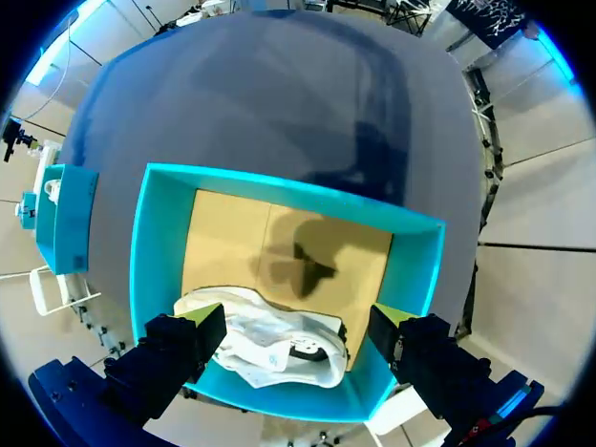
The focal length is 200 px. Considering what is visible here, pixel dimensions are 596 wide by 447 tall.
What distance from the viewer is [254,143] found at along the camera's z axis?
1.123ft

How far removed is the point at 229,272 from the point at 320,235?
0.17 meters

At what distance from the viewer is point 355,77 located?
344 mm

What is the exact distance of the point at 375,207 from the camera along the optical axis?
0.631 feet

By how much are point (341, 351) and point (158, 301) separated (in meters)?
0.29

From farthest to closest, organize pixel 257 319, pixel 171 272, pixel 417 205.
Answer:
pixel 417 205 > pixel 171 272 > pixel 257 319

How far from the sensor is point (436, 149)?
0.33 metres

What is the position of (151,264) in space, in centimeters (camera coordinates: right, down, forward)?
(-21.5, 5.8, 23.5)

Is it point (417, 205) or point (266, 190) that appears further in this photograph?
point (417, 205)

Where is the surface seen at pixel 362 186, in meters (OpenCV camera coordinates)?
(0.111, -0.064, 0.332)

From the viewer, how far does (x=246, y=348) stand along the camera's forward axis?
0.23 meters

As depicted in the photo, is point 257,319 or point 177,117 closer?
point 257,319

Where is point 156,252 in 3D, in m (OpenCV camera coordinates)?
(-0.212, 0.042, 0.245)

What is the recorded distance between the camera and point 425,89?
338 mm

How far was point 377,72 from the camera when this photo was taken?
0.34 metres

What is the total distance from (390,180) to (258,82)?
0.34 meters

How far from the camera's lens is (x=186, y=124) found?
1.152 feet

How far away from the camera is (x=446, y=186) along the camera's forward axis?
1.072ft

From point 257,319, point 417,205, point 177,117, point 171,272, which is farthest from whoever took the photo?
point 177,117

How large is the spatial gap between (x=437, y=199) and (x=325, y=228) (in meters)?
0.24

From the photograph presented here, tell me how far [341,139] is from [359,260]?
0.703 feet

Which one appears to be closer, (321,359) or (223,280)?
(321,359)

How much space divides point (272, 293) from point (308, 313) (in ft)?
0.23
